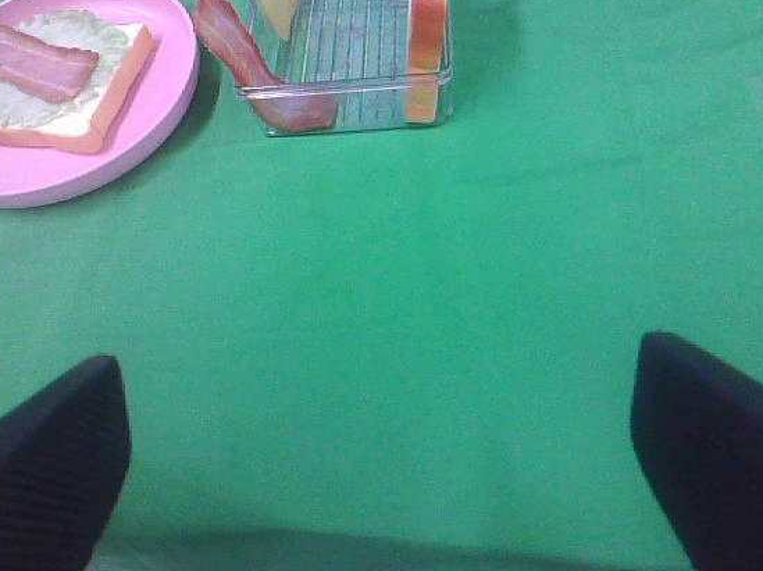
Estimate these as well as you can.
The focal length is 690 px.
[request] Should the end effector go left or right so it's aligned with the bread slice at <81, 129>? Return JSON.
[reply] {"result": "left"}
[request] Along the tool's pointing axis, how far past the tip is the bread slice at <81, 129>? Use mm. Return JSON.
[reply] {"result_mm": 331}
